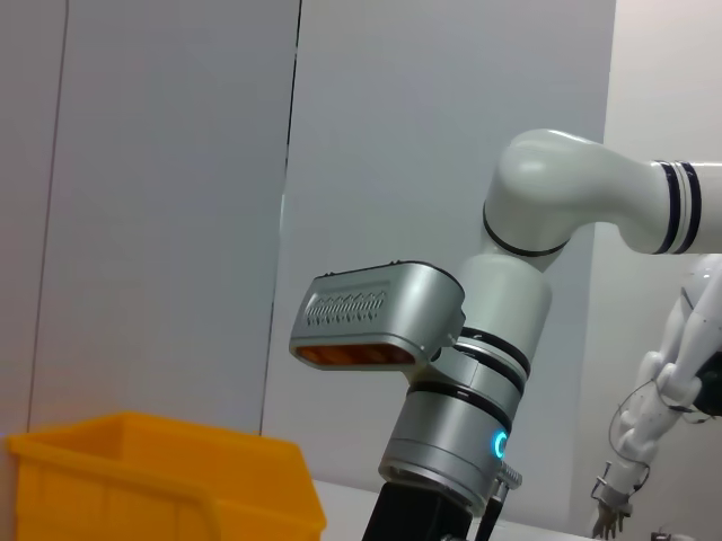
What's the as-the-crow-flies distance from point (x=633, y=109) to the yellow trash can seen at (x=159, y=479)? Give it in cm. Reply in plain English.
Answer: The Euclidean distance from point (x=633, y=109) to the yellow trash can seen at (x=159, y=479) measures 239.1cm.
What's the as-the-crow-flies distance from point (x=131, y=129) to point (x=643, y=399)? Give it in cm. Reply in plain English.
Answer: The Euclidean distance from point (x=131, y=129) to point (x=643, y=399) measures 173.6cm.
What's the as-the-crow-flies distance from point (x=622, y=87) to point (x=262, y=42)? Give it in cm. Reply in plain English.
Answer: The Euclidean distance from point (x=622, y=87) to point (x=262, y=42) measures 197.4cm.
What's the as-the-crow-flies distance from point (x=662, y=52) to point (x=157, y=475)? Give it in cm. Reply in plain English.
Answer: The Euclidean distance from point (x=662, y=52) to point (x=157, y=475) measures 247.9cm.
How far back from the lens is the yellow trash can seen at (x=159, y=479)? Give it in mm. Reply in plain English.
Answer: The yellow trash can seen at (x=159, y=479) has a depth from the camera of 481mm.
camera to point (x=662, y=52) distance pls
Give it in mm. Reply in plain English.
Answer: The z-distance from the camera to point (x=662, y=52) is 2435mm.
